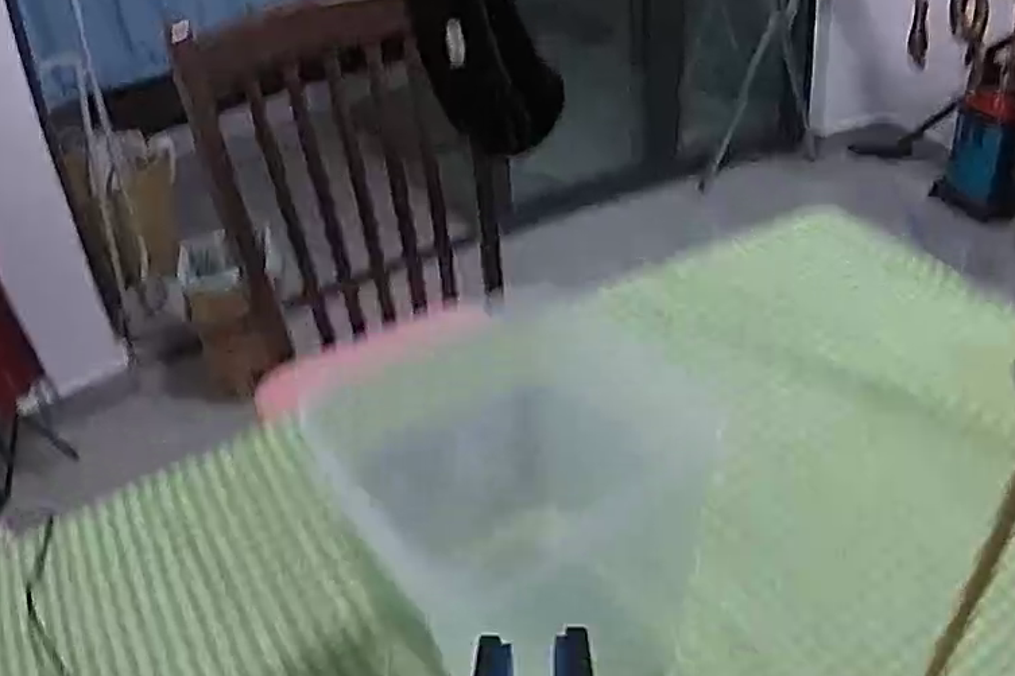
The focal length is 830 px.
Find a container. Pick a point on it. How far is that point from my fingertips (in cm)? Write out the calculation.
Where the fingertips would meet: pixel (523, 671), depth: about 13.1 cm
Container: pixel (523, 478), depth: about 47.1 cm
Forward = object depth - fingertip depth = 47.1 - 13.1 = 34.0 cm
Right of the fingertips: about 0.0 cm
Down from the fingertips: about -2.1 cm
Distance = sqrt(forward^2 + right^2 + down^2) = sqrt(34.0^2 + 0.0^2 + (-2.1)^2) = 34.1 cm
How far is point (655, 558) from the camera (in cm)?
34.5
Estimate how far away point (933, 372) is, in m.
0.626
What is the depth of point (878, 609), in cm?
46.9
